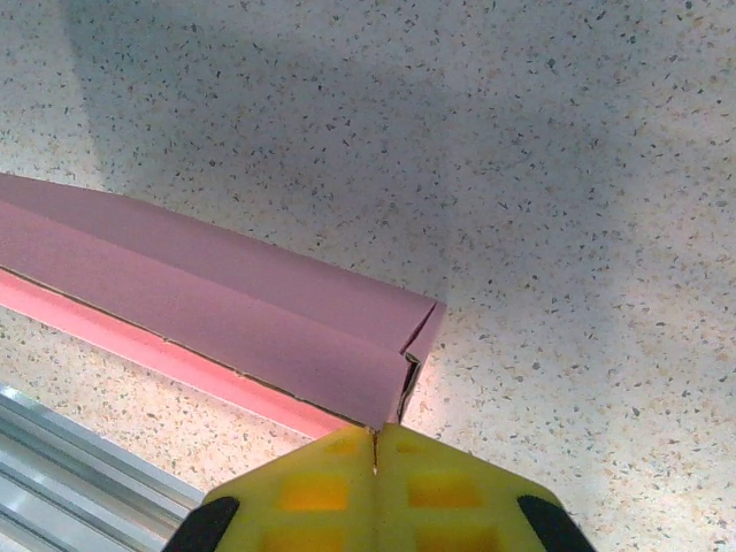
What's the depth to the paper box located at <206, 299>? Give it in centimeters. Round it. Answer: 12 centimeters
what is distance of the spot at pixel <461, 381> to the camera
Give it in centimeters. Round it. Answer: 23 centimeters
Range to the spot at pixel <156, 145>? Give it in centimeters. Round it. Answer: 26 centimeters
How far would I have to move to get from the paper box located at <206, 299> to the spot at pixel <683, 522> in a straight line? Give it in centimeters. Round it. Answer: 24 centimeters
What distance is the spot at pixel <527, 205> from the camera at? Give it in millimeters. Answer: 216 millimeters
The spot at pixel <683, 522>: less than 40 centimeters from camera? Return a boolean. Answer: true
